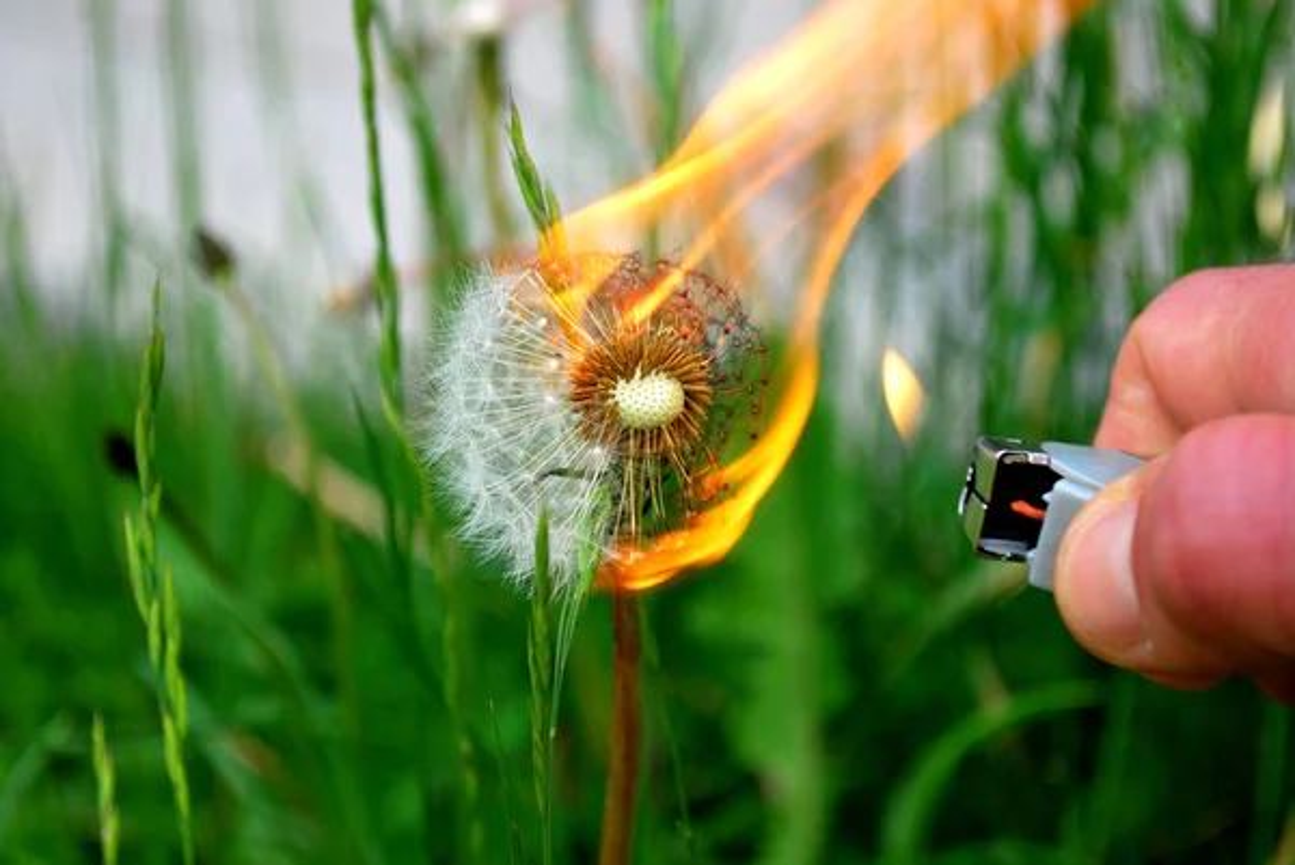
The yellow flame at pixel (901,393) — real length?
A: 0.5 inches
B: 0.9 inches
A
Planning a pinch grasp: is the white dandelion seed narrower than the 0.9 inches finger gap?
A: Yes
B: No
B
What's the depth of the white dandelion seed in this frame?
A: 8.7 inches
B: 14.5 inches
A
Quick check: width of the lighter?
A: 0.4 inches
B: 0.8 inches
B
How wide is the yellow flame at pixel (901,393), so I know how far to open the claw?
0.2 inches
